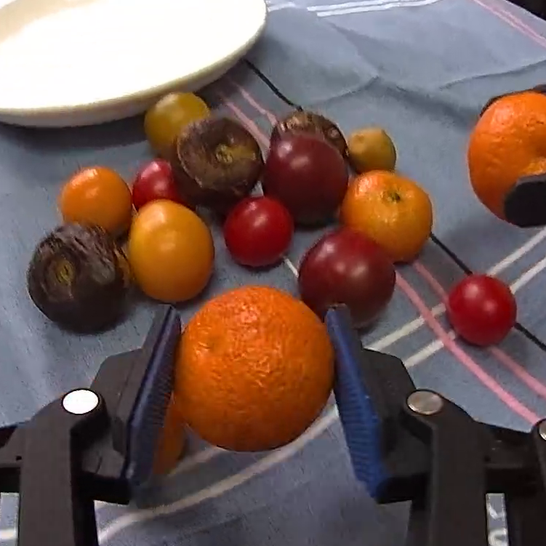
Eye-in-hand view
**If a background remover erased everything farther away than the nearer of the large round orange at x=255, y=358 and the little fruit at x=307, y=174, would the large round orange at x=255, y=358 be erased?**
No.

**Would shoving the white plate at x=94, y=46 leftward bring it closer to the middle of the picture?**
No.

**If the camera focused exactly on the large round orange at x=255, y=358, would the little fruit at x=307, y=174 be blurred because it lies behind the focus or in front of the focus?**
Behind the focus.

